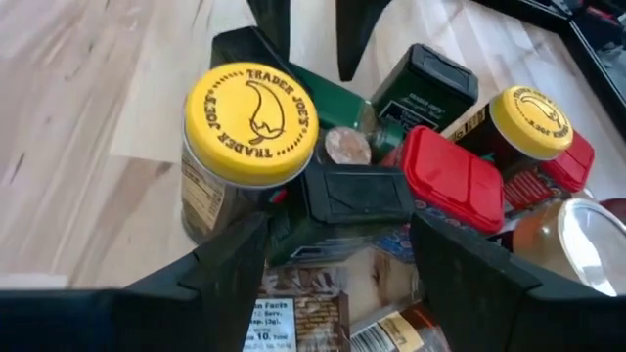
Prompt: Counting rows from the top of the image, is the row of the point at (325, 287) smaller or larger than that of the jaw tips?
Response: larger

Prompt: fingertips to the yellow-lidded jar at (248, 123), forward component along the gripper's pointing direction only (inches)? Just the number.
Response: 0.6

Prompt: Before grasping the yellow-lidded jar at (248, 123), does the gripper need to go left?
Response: yes

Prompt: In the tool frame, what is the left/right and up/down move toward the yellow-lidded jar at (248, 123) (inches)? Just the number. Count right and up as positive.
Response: (-1.3, 1.3)

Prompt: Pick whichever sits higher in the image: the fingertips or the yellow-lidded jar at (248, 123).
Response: the yellow-lidded jar at (248, 123)

